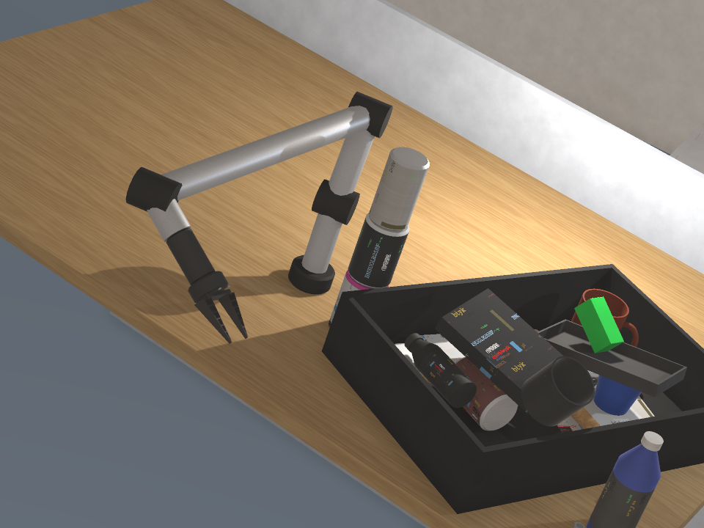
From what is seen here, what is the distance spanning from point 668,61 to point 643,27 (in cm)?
15.3

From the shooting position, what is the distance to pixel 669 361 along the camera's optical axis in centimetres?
283.2

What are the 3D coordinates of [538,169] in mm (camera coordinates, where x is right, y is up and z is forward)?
(389, 198, 3529)

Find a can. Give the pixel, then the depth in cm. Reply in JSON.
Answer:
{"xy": [376, 254], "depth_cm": 272.4}

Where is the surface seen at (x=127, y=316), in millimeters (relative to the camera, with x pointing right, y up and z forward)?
(-360, -84, 2721)

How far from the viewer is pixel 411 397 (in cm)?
257.8

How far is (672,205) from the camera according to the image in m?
3.39

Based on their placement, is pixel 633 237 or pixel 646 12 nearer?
pixel 633 237

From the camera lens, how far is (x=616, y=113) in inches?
246.65

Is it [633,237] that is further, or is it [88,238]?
[633,237]

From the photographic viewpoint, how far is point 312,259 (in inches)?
113.59

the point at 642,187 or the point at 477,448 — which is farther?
the point at 642,187

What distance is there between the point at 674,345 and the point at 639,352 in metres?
0.11

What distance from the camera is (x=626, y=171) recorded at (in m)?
3.42

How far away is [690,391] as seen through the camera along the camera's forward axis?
2.91m

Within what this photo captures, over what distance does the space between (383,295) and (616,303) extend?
0.47 metres

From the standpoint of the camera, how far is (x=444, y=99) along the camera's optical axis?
141.82 inches

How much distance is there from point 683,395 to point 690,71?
10.982 feet
